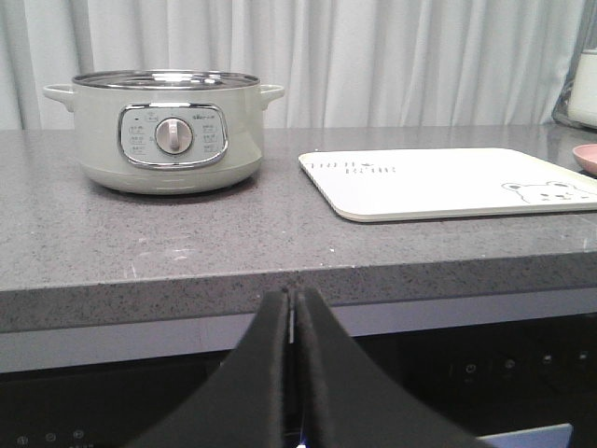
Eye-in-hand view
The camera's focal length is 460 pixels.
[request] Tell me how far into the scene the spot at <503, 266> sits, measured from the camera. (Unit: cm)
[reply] 44.3 cm.
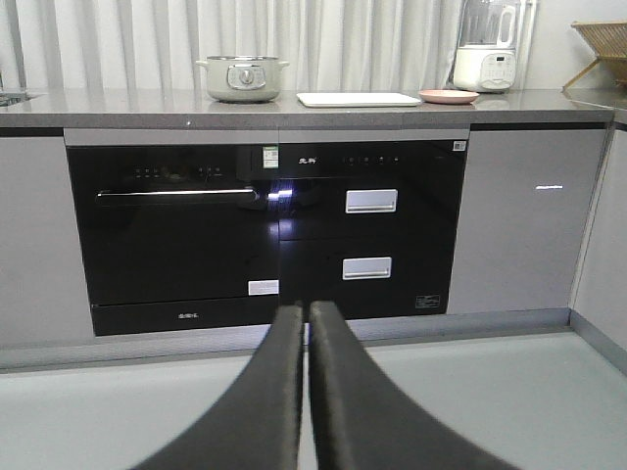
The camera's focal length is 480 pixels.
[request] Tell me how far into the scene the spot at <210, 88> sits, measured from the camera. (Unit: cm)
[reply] 155.0 cm.
